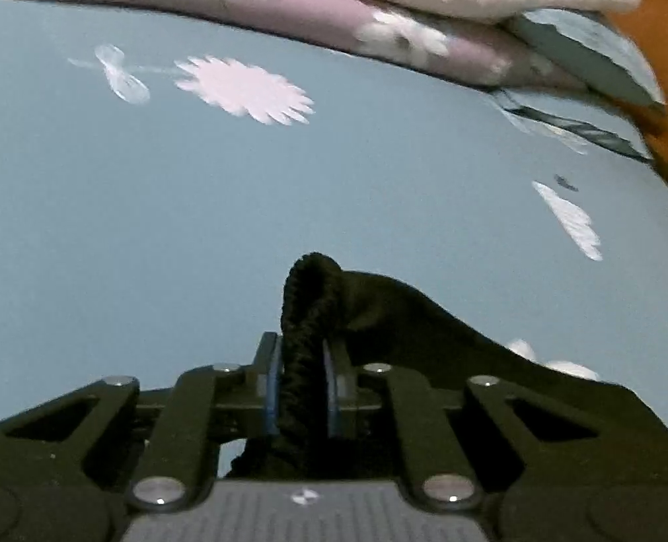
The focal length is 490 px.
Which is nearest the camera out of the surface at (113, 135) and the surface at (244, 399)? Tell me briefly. The surface at (244, 399), I think.
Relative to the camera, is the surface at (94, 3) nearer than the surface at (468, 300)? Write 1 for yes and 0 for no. 0
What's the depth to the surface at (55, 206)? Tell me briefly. Around 27.8 centimetres.
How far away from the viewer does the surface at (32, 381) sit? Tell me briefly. The surface at (32, 381) sits about 19.8 centimetres away.
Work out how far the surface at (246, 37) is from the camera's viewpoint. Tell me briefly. It's about 60.8 centimetres away.
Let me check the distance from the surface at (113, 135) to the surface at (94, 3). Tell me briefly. They're about 37.3 centimetres apart.
